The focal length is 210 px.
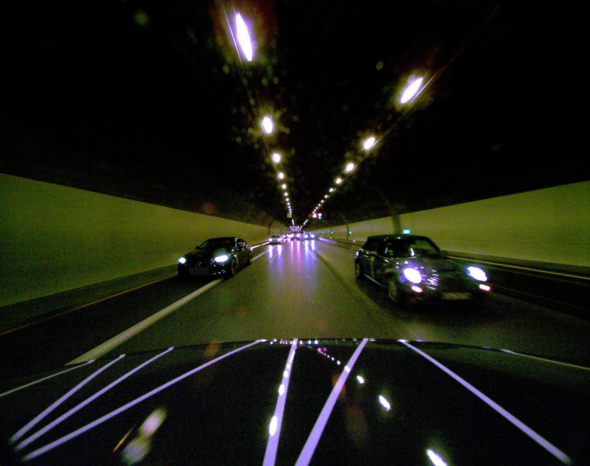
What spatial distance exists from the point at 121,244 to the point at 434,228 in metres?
18.4

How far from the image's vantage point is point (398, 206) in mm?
19147

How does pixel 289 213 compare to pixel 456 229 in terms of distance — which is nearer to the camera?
pixel 456 229

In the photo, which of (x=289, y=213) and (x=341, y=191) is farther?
(x=289, y=213)

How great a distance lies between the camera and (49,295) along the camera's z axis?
541 cm

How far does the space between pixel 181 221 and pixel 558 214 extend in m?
17.2

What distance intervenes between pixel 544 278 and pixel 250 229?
90.0ft

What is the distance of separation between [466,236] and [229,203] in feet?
56.5

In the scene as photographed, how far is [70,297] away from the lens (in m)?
5.69

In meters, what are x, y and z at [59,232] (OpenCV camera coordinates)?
(-6.76, -0.09, 5.93)

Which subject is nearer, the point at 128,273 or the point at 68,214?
the point at 68,214

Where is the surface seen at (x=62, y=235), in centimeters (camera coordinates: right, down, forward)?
(-676, -1, 601)

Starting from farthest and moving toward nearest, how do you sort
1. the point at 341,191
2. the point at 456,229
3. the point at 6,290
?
the point at 341,191
the point at 456,229
the point at 6,290

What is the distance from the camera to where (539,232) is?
28.1 feet

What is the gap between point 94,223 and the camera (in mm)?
6941

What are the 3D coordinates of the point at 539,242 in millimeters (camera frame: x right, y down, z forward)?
(10036, 313, 8539)

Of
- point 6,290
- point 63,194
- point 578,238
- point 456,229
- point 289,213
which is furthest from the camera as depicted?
point 289,213

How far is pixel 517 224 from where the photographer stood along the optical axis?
9.40 metres

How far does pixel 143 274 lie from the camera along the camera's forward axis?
8.67 meters

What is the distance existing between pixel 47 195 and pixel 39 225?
814mm

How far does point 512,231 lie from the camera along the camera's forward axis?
9650 mm

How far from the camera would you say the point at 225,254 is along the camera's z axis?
7.91m

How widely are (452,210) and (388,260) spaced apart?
10601 millimetres
